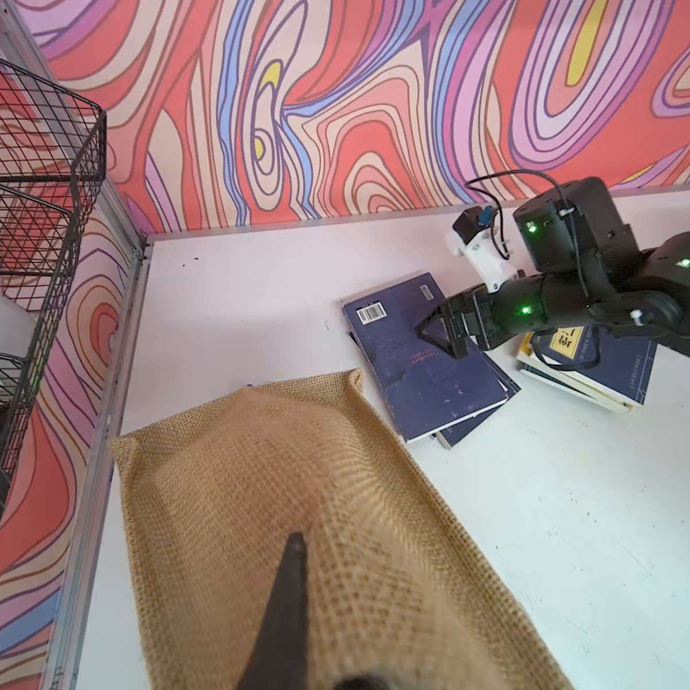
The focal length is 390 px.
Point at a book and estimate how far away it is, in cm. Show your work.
Pixel: (439, 389)
Endpoints: (393, 285), (458, 422)
Apparent size = √((458 - 393)² + (422 - 285)²) = 152 px
Real size ≈ 19.9 cm
Distance = focal length · real size / apparent size = 390 · 19.9 / 152 = 51.1 cm
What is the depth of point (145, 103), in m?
0.563
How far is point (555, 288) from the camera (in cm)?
38.2
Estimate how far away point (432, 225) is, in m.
0.697
